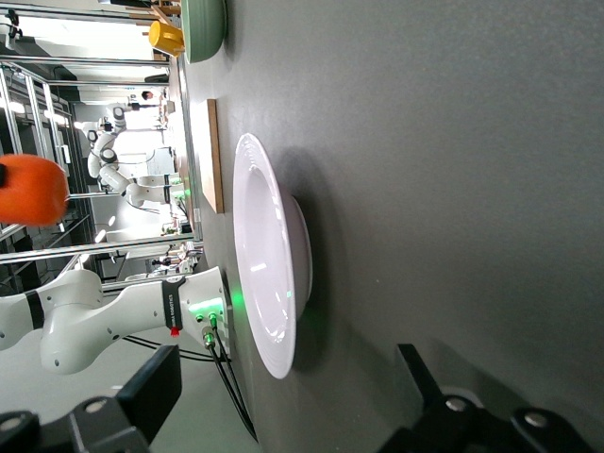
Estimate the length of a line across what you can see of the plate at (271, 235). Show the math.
Physical size ≈ 17.0 cm
Edges: (258, 140), (289, 370)
Size in pixels = √((289 − 258)² + (370 − 140)²) = 232 px
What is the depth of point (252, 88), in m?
0.422
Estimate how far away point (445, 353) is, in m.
0.153
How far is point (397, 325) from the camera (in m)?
0.185
